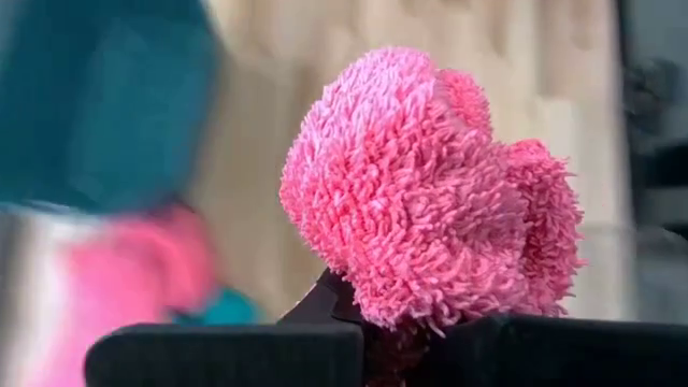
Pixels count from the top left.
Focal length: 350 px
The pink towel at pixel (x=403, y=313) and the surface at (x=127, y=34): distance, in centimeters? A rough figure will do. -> 53 cm
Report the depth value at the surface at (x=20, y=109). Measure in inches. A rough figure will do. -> 14 in
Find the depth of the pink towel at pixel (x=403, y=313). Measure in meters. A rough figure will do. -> 0.06 m
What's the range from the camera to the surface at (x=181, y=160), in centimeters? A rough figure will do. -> 43 cm
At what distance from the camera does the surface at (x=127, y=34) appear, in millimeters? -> 444 mm
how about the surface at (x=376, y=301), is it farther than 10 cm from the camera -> no
